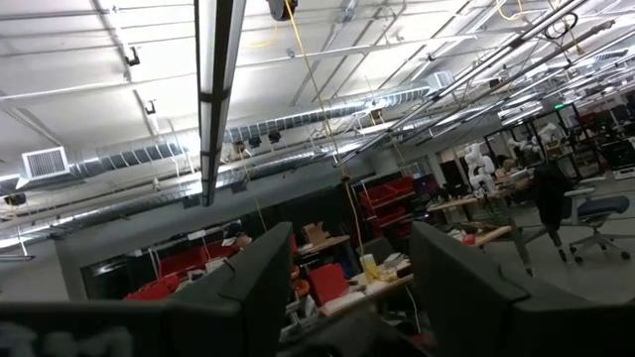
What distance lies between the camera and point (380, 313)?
2.895m

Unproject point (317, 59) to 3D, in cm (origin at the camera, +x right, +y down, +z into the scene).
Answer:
(-2.1, -132.7, 349.6)

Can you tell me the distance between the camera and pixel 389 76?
4644 millimetres

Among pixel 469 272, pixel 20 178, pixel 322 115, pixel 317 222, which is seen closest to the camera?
pixel 469 272

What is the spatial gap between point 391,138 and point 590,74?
9.990ft

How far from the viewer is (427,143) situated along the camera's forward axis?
18.151 ft

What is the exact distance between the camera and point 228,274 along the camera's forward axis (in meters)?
0.068

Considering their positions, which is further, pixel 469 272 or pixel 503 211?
pixel 503 211

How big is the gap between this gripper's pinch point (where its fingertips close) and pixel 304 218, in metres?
5.020

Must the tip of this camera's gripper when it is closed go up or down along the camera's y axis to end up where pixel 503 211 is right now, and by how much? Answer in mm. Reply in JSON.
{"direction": "down", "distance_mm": 313}

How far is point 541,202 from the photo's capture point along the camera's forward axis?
3.409 m

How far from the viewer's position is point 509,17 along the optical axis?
3.866 meters

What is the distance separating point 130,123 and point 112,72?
0.891 metres

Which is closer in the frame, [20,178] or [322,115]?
[20,178]

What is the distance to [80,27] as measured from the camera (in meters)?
2.165

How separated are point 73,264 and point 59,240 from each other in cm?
43.6

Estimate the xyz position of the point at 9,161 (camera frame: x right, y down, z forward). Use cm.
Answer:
(-317.1, -20.0, 325.9)

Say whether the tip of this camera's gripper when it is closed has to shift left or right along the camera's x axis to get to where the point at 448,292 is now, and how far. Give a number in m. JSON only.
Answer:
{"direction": "right", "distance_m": 0.021}

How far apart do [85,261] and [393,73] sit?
524.3 cm

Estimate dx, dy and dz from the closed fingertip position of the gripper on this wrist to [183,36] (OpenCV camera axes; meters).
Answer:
(-1.100, -1.177, 2.446)

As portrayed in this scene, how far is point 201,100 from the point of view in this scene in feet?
6.609

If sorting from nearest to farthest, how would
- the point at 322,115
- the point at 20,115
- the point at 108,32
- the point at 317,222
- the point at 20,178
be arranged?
1. the point at 108,32
2. the point at 20,115
3. the point at 20,178
4. the point at 322,115
5. the point at 317,222

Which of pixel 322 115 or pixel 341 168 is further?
pixel 341 168

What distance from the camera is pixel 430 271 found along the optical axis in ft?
0.289

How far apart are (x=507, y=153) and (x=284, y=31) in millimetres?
4159

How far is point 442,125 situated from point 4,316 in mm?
5993

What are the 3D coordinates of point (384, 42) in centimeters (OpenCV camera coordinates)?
(76.3, -161.2, 372.1)
